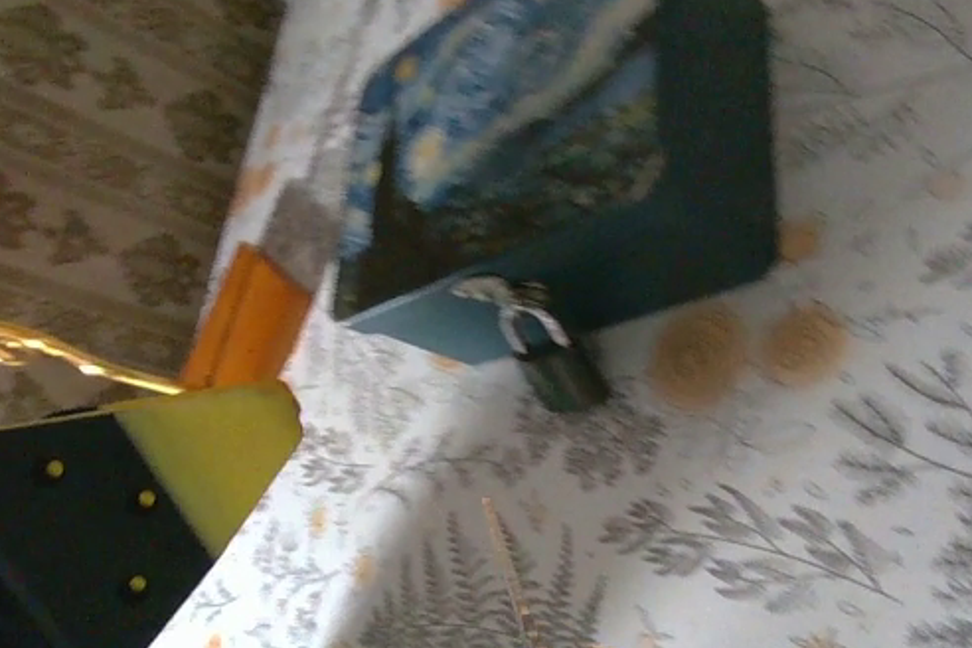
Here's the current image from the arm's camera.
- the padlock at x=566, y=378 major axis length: 4.7 centimetres
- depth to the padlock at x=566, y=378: 29.9 centimetres
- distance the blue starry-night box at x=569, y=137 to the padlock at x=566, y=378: 9.2 centimetres
